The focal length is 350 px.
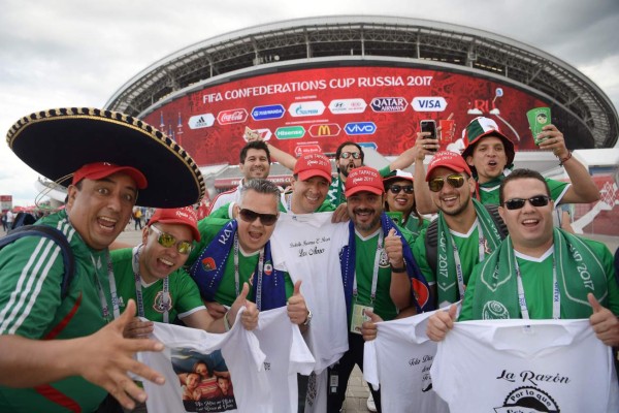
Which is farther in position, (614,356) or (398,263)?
(398,263)

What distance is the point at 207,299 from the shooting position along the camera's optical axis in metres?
3.10

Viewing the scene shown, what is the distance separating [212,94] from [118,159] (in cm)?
3580

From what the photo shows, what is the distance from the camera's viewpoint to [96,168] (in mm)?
2078

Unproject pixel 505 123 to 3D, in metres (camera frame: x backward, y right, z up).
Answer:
(-33.16, 18.73, 7.95)

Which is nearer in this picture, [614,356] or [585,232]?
[614,356]

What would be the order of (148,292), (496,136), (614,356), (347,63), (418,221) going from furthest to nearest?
(347,63) > (418,221) > (496,136) > (148,292) > (614,356)

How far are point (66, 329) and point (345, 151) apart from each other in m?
4.24

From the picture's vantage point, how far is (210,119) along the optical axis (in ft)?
115

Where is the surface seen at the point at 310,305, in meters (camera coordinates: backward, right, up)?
(-3.22, 0.00, -0.92)

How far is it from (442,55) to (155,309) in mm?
40473

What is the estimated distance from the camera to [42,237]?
5.41 feet

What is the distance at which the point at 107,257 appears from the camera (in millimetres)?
2355

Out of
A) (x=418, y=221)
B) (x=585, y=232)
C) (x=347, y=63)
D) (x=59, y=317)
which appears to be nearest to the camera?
(x=59, y=317)

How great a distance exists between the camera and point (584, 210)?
48.3 feet

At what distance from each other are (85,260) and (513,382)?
2.62m

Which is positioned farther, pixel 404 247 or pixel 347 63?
pixel 347 63

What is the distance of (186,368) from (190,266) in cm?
101

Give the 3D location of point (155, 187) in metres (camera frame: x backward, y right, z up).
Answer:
(-2.55, -1.14, 0.14)

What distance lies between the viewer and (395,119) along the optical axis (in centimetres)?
3117

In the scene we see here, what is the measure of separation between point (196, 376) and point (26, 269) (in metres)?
1.43

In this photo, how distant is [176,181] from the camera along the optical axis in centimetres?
249

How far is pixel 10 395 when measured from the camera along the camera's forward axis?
1.69m
